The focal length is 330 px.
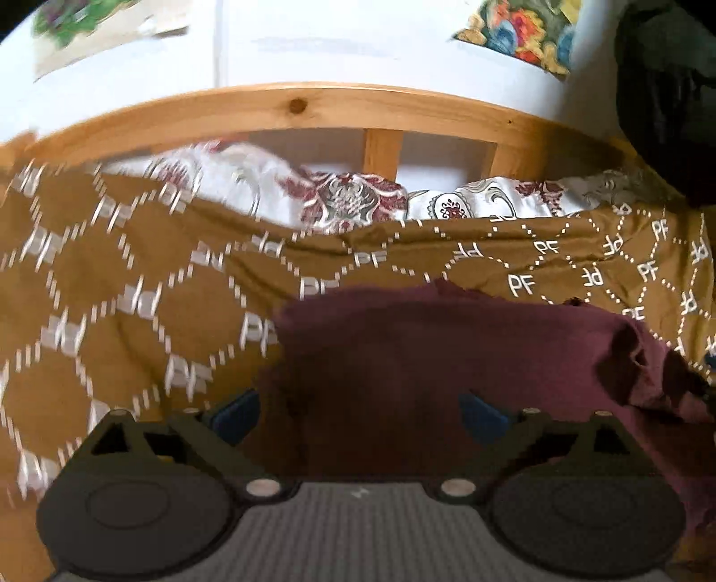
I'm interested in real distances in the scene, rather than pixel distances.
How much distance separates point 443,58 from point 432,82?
0.139 feet

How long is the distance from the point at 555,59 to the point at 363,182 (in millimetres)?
420

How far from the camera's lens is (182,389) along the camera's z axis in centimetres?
20.2

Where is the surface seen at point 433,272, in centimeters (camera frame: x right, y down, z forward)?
(6.6, -3.6, 29.9)

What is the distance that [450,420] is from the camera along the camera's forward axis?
209mm

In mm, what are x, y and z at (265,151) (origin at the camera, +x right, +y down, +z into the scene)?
(-114, -191, 351)

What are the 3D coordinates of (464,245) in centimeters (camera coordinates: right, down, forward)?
(10.6, -6.8, 32.6)

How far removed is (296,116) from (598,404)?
42.9cm

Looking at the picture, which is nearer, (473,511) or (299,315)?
(473,511)

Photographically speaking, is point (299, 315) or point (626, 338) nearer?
point (299, 315)

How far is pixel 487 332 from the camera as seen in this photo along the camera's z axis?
0.246 metres

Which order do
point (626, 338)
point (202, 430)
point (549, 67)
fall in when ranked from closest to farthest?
point (202, 430)
point (626, 338)
point (549, 67)

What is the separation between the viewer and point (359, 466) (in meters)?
0.188

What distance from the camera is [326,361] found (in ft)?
0.727

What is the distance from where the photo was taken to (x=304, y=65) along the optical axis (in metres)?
0.337

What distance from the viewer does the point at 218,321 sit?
241mm

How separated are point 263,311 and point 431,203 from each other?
258 millimetres

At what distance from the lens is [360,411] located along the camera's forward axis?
208mm

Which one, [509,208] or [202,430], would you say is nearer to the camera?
[202,430]

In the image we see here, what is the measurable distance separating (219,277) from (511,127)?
42.2 cm

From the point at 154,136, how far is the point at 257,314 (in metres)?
0.260

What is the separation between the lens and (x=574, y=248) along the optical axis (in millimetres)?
325

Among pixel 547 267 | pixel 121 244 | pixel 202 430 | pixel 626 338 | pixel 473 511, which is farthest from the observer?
pixel 547 267
